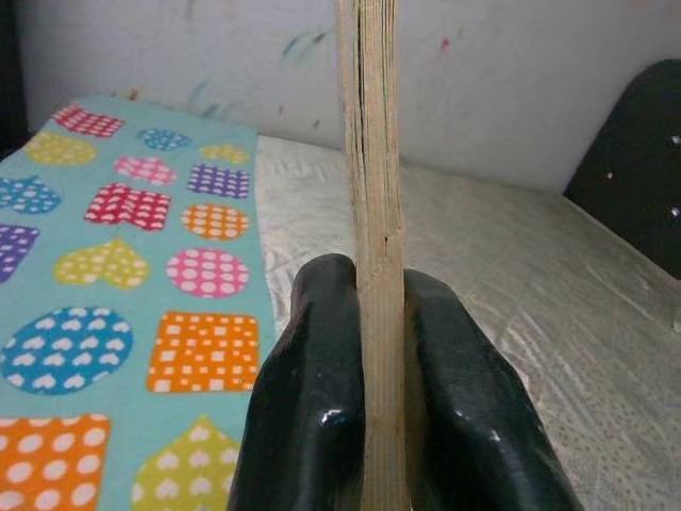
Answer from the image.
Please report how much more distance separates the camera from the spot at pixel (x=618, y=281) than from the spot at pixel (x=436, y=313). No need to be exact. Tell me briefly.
The gap is 1.06 m.
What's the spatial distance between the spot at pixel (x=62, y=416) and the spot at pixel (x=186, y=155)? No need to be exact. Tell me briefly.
Around 0.69 m.
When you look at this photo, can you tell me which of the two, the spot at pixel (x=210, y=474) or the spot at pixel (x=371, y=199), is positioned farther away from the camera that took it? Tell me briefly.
The spot at pixel (x=210, y=474) is farther.
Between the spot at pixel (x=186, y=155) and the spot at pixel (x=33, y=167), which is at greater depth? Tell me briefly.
The spot at pixel (x=186, y=155) lies farther out.
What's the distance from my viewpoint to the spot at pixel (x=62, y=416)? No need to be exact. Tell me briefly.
0.44 m.
